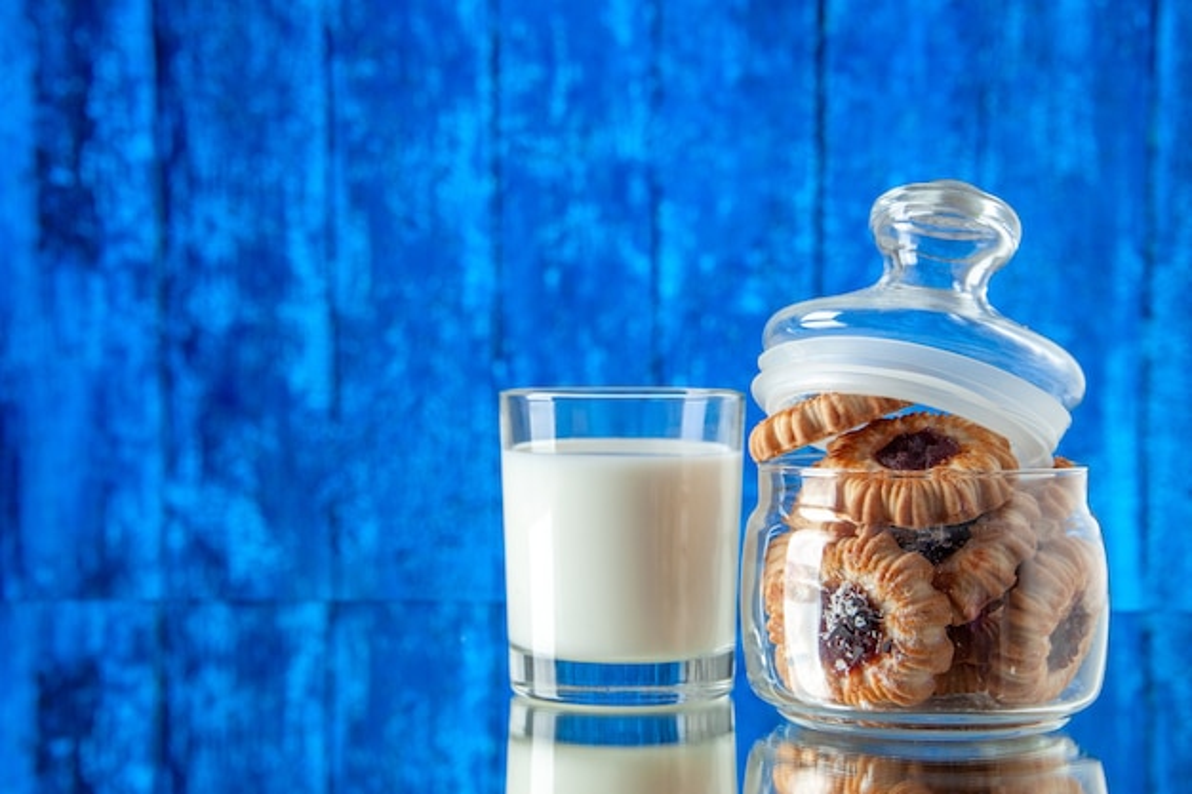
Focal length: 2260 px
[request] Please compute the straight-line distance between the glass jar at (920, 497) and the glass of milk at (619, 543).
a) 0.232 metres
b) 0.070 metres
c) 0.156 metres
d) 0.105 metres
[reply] d)
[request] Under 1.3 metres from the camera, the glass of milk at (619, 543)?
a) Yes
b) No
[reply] a)
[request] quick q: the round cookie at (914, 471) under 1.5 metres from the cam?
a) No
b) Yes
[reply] b)
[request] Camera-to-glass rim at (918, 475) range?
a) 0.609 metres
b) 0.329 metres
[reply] a)
